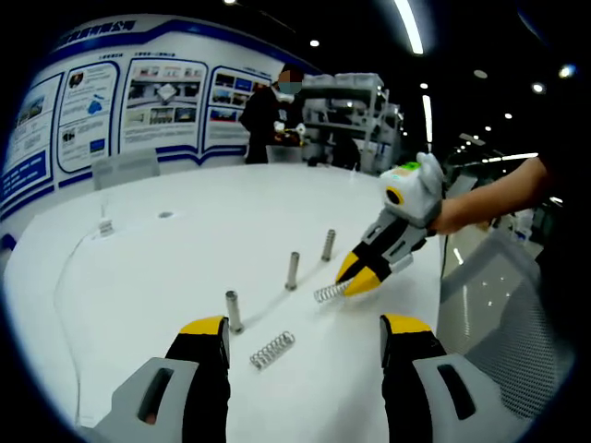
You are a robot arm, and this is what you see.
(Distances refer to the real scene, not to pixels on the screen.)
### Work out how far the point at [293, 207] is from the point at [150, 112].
1.94 m

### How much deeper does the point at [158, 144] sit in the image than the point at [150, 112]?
0.23 m

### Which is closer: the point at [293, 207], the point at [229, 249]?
the point at [229, 249]

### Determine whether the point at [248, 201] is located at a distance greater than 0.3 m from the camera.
yep

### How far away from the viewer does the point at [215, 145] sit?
2.06 m

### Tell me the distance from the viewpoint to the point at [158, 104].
1.28 m

